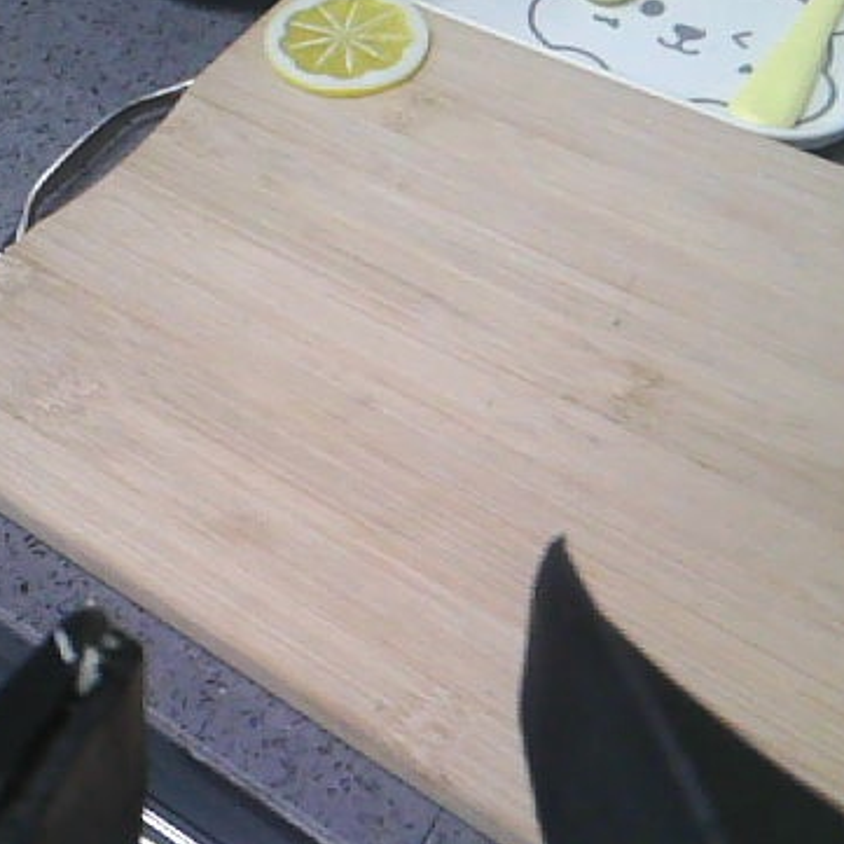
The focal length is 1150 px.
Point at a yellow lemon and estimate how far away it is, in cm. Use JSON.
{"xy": [342, 40], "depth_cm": 40.9}
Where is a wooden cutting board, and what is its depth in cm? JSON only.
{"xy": [342, 351], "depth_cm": 33.2}
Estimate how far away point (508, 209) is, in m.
0.364
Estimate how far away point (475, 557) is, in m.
0.292
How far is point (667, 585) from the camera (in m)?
0.286
